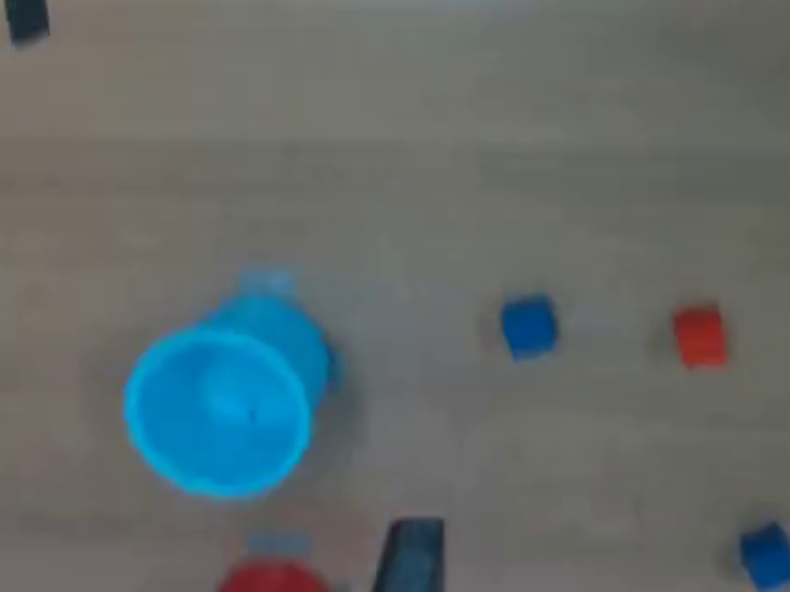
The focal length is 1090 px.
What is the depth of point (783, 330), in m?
0.63
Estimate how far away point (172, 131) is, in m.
0.62
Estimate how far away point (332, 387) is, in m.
0.66
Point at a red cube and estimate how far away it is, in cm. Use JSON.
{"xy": [701, 337], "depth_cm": 60.3}
